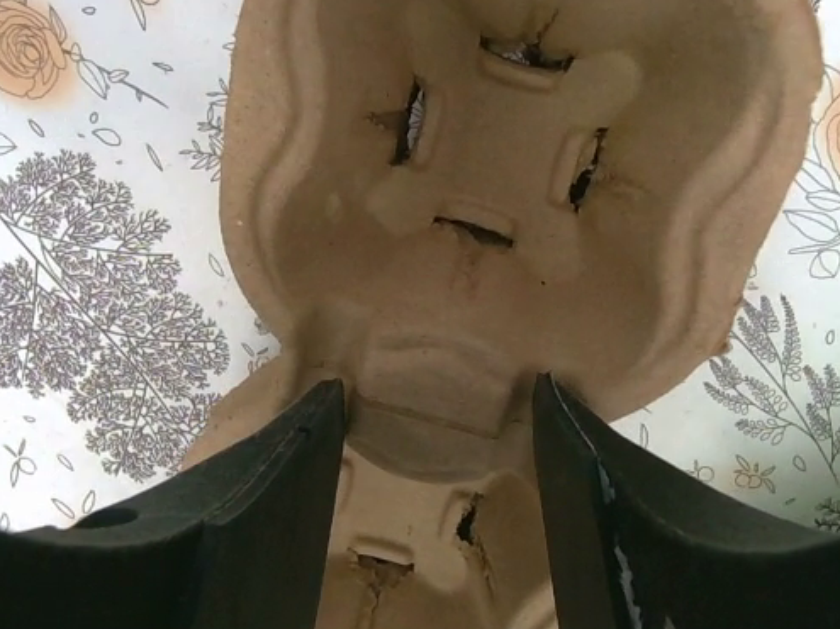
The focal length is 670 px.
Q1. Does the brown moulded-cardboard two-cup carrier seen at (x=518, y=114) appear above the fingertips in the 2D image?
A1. Yep.

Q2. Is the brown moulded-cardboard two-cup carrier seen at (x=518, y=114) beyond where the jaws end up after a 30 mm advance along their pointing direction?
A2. Yep.

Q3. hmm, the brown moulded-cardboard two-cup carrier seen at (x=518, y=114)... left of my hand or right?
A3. right

